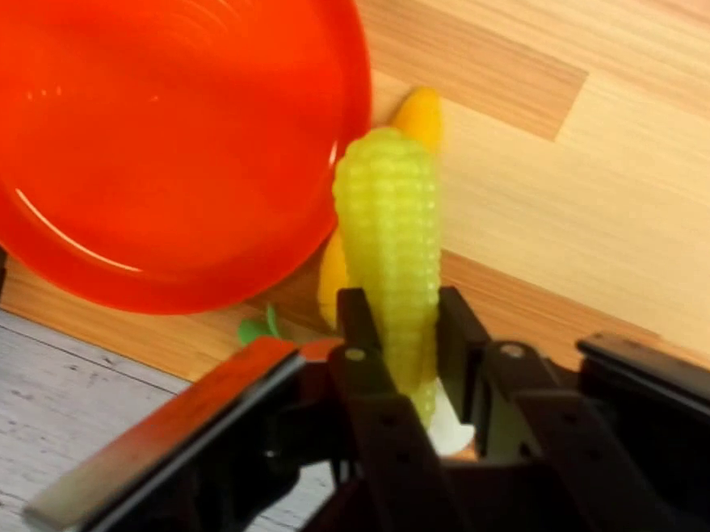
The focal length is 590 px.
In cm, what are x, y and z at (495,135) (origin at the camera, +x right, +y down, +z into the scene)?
(6.0, -5.7, 26.3)

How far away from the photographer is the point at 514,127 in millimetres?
262

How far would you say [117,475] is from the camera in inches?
3.45

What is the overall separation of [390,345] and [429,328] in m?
0.01

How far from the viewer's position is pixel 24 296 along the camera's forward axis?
28.3 cm

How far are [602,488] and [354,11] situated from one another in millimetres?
195

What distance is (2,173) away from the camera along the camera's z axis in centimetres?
25.2

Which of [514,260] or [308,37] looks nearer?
[308,37]

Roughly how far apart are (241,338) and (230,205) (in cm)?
6.4

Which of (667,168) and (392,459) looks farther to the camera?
(667,168)

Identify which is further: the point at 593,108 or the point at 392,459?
the point at 593,108

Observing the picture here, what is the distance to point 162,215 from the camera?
26.6 cm

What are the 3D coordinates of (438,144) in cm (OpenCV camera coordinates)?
(3.4, -5.1, 25.2)

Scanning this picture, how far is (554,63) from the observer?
0.25 metres

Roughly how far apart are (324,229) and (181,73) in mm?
91

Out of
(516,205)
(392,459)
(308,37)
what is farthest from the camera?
(516,205)

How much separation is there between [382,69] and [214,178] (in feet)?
0.29

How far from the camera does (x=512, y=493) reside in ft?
0.30

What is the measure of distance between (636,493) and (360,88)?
193mm

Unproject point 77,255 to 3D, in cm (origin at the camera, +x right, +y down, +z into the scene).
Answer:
(-12.7, -0.5, 26.3)

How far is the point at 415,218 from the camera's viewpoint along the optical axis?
170 millimetres

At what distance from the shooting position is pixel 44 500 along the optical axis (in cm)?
8.2

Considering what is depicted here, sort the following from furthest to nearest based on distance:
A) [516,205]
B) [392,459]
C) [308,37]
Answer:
[516,205] > [308,37] > [392,459]
